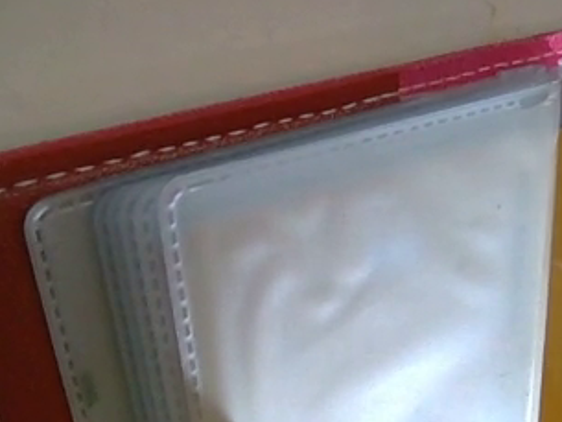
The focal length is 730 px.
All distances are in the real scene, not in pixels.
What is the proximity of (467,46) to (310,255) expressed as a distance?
39 mm

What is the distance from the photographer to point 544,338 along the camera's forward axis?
0.11 metres

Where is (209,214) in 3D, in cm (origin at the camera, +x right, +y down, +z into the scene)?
(-0.7, 0.0, 7.4)

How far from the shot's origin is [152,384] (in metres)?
0.08

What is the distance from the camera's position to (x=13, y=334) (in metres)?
0.07

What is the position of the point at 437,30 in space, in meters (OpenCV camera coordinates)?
(0.020, -0.023, 0.097)

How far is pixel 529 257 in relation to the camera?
10.0cm

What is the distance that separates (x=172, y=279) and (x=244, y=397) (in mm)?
18

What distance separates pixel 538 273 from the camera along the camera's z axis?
10.3 cm

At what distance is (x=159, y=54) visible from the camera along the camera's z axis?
0.08 m

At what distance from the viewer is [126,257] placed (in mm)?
74

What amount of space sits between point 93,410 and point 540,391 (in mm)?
68

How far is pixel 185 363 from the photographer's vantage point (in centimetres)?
7.7

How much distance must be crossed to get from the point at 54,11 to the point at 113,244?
2.4cm

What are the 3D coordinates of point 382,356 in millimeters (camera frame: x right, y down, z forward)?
(13, 18, 91)

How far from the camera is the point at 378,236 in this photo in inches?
3.37

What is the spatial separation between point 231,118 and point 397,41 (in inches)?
1.01
